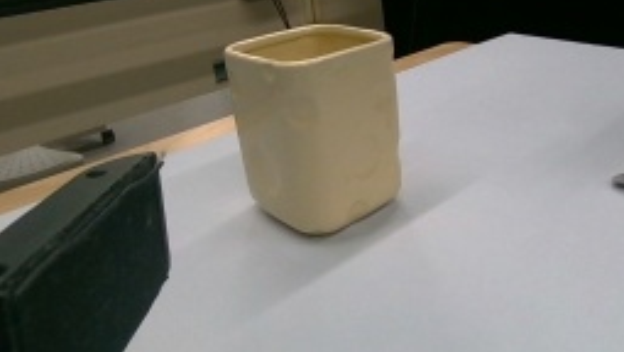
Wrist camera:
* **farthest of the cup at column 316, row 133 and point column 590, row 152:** Point column 590, row 152.
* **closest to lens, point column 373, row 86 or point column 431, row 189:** Point column 373, row 86.
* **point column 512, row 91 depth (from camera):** 504 millimeters.
